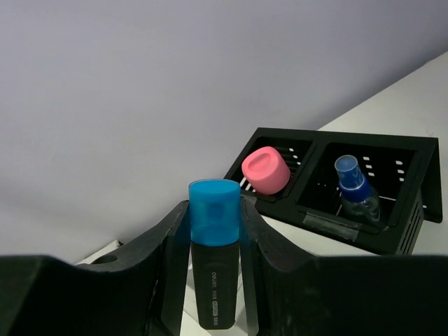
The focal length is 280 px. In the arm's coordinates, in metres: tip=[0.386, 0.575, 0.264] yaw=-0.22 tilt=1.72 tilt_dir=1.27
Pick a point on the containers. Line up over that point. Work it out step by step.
Containers: pixel (392, 234)
Spot straight below the gripper: (215, 205)
Error right in the picture ≈ 0.083 m
Error up in the picture ≈ 0.012 m (as if seen from straight overhead; perspective puts the point's pixel below the landing spot)
Picture right, in the arm's axes = (cos(yaw), sin(yaw)) = (cos(-0.22), sin(-0.22)) = (0.976, -0.218)
Picture up, in the arm's axes = (-sin(yaw), cos(yaw)) = (0.218, 0.976)
Move = error right * picture right + error up * picture up = 0.083 * (0.976, -0.218) + 0.012 * (0.218, 0.976) = (0.084, -0.006) m
Target = tip + move = (0.386, 0.575) + (0.084, -0.006) = (0.470, 0.569) m
Distance to move = sqrt(0.084^2 + (-0.006)^2) = 0.084 m
Lined up before moving (within 0.02 m)? 0.084 >= 0.02, so no
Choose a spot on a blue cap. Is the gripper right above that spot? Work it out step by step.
Blue cap: pixel (215, 215)
Spot straight below the gripper: (215, 205)
Error right in the picture ≈ 0.003 m
Error up in the picture ≈ -0.013 m
Picture right, in the arm's axes = (cos(yaw), sin(yaw)) = (cos(-0.22), sin(-0.22)) = (0.976, -0.218)
Picture up, in the arm's axes = (-sin(yaw), cos(yaw)) = (0.218, 0.976)
Move = error right * picture right + error up * picture up = 0.003 * (0.976, -0.218) + (-0.013) * (0.218, 0.976) = (0.000, -0.013) m
Target = tip + move = (0.386, 0.575) + (0.000, -0.013) = (0.386, 0.562) m
Distance to move = sqrt(0.000^2 + (-0.013)^2) = 0.013 m
Lined up (within 0.02 m)? 0.013 < 0.02, so yes
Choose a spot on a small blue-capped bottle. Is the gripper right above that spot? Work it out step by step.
Small blue-capped bottle: pixel (355, 185)
Spot straight below the gripper: (215, 205)
Error right in the picture ≈ 0.077 m
Error up in the picture ≈ 0.059 m
Picture right, in the arm's axes = (cos(yaw), sin(yaw)) = (cos(-0.22), sin(-0.22)) = (0.976, -0.218)
Picture up, in the arm's axes = (-sin(yaw), cos(yaw)) = (0.218, 0.976)
Move = error right * picture right + error up * picture up = 0.077 * (0.976, -0.218) + 0.059 * (0.218, 0.976) = (0.088, 0.041) m
Target = tip + move = (0.386, 0.575) + (0.088, 0.041) = (0.474, 0.616) m
Distance to move = sqrt(0.088^2 + 0.041^2) = 0.097 m
Lined up (within 0.02 m)? 0.097 >= 0.02, so no
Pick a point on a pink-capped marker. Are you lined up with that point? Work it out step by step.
Pink-capped marker: pixel (266, 170)
Spot straight below the gripper: (215, 205)
Error right in the picture ≈ 0.010 m
Error up in the picture ≈ 0.102 m
Picture right, in the arm's axes = (cos(yaw), sin(yaw)) = (cos(-0.22), sin(-0.22)) = (0.976, -0.218)
Picture up, in the arm's axes = (-sin(yaw), cos(yaw)) = (0.218, 0.976)
Move = error right * picture right + error up * picture up = 0.010 * (0.976, -0.218) + 0.102 * (0.218, 0.976) = (0.032, 0.097) m
Target = tip + move = (0.386, 0.575) + (0.032, 0.097) = (0.418, 0.672) m
Distance to move = sqrt(0.032^2 + 0.097^2) = 0.102 m
Lined up (within 0.02 m)? 0.102 >= 0.02, so no
